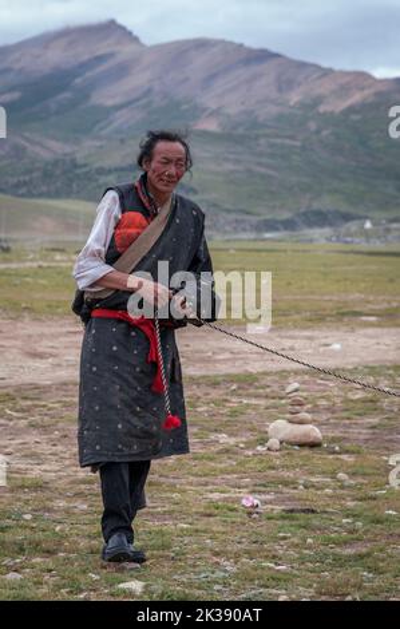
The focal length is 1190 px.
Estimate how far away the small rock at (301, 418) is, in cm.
1103.9
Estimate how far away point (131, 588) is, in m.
5.76
